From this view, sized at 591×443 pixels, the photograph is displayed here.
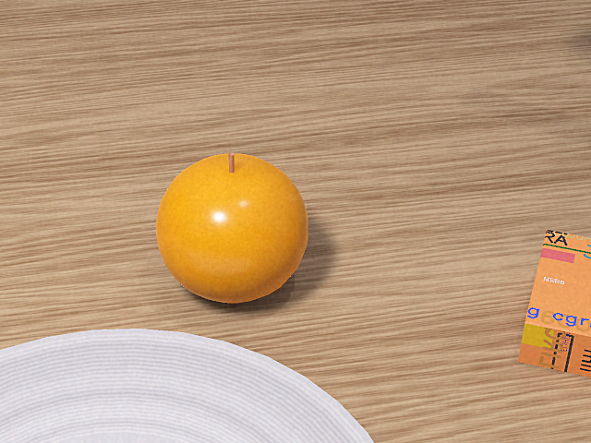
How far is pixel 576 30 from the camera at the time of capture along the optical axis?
0.857 metres

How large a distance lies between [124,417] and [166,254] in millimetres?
85

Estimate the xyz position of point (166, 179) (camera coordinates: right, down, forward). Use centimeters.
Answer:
(-7.2, -2.3, 72.0)

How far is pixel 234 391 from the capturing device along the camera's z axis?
57.5 centimetres

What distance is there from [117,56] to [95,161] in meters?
0.114

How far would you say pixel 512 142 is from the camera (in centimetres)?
75.4

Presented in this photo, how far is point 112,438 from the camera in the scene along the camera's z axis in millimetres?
564

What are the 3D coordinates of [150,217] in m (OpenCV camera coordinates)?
(-0.078, -0.002, 0.693)

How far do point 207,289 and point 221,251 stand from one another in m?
0.025

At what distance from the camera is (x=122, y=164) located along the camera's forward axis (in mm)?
730

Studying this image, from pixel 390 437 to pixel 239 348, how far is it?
79mm

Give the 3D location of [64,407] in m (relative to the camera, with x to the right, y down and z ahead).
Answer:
(-0.103, 0.083, 0.571)

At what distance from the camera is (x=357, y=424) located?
0.554 meters

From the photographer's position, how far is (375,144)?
750 millimetres

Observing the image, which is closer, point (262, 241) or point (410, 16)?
point (262, 241)

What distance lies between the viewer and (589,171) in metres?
0.733

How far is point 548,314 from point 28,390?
0.788ft

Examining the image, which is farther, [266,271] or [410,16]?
[410,16]

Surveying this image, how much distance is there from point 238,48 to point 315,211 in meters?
0.177

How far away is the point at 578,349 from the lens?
1.952 feet

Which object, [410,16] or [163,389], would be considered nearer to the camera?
[163,389]
